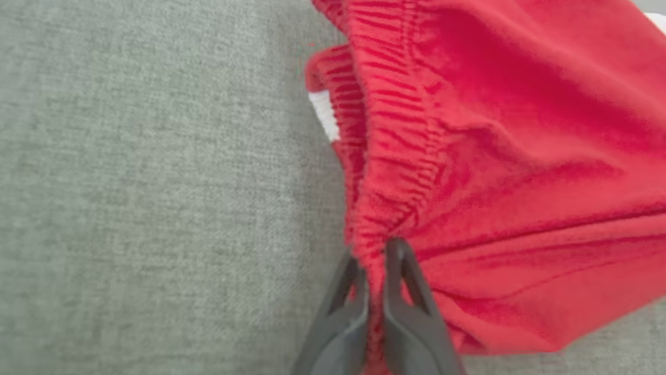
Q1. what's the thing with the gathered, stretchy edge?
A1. it's a red piece of clothing with an elastic band, probably a pair of shorts or pants.

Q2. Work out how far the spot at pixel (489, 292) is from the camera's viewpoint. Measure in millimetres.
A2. 111

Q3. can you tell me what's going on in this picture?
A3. a dark gripper is at the gathered edge of a red garment that's lying on a grey fabric surface.

